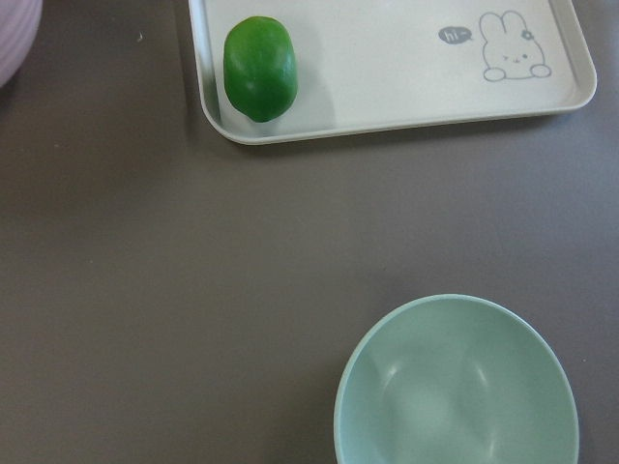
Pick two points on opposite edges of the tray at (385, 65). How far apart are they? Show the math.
Actual size ≈ 30.8 cm
Opposite edges: (197, 72), (595, 72)
Size in pixels = 595 - 197 = 398 px
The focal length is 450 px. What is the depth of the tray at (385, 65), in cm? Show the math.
Distance = focal length * actual size / size in pixels = 450 * 30.8 / 398 = 34.8 cm
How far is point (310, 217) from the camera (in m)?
0.31
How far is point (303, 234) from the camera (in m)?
0.30
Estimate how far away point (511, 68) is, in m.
0.36
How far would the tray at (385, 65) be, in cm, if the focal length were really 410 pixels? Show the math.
Distance = focal length * actual size / size in pixels = 410 * 30.8 / 398 = 31.7 cm
